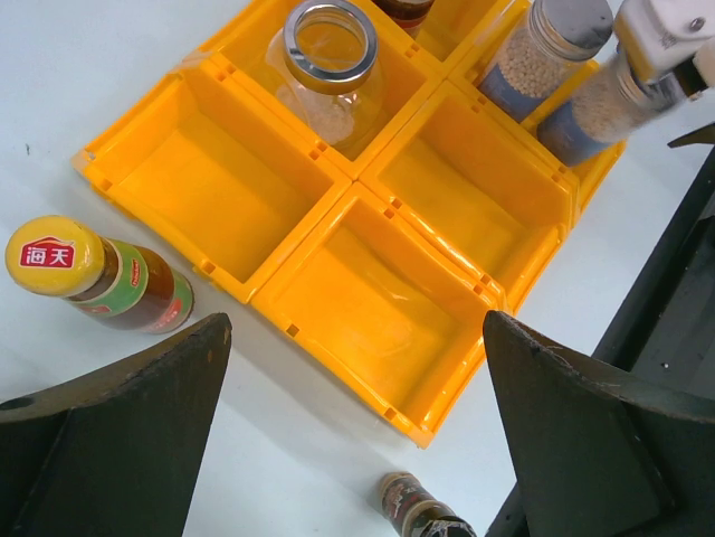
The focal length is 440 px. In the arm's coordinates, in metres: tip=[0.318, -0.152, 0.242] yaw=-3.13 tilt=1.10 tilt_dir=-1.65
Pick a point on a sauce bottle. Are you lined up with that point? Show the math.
Sauce bottle: pixel (120, 282)
Spot straight below the gripper: (317, 344)
Gap right in the picture ≈ -0.103 m
Gap up in the picture ≈ 0.025 m
Picture right, in the arm's axes = (cos(yaw), sin(yaw)) = (cos(-3.13), sin(-3.13)) = (-1.000, -0.012)
Picture up, in the arm's axes = (-sin(yaw), cos(yaw)) = (0.012, -1.000)
Move = gap right × picture right + gap up × picture up = -0.103 × (-1.000, -0.012) + 0.025 × (0.012, -1.000) = (0.103, -0.024) m
Target = tip + move = (0.318, -0.152) + (0.103, -0.024) = (0.421, -0.176) m
Distance to move = √(0.103² + (-0.024)²) = 0.106 m
Lined up (within 0.02 m)? 0.106 ≥ 0.02, so no
